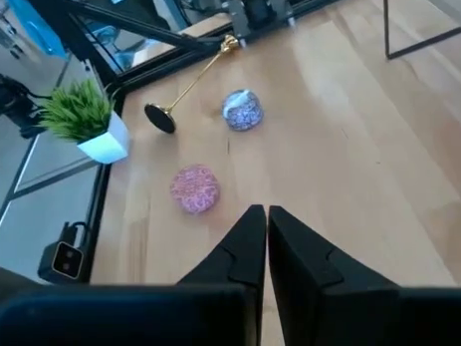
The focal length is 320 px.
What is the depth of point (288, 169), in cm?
43.4
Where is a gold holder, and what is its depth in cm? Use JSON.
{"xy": [158, 115], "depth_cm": 55.3}
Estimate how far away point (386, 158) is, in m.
0.39
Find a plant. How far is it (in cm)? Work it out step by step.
Pixel: (77, 111)
Edge pixels: (61, 138), (95, 88)
Span in pixels = √((95 - 61)² + (138 - 88)²) = 60 px
Actual span ≈ 10.0 cm
Distance = focal length · actual span / span in pixels = 320 · 10.0 / 60 = 53.3 cm
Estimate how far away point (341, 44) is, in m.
0.55
